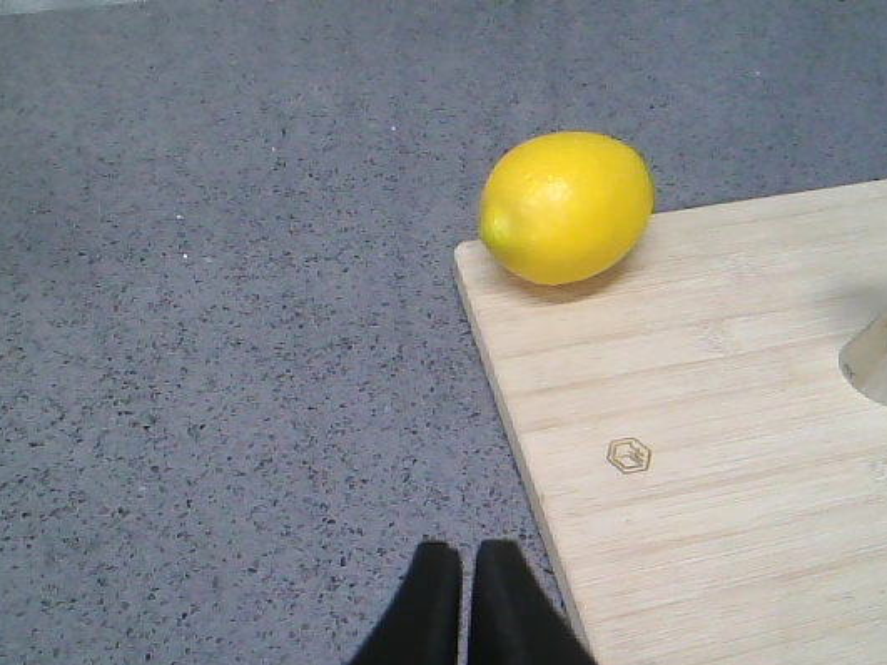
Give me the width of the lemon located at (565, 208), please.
Around 7.4 cm.

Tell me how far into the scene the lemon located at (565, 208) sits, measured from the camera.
Around 33.6 cm.

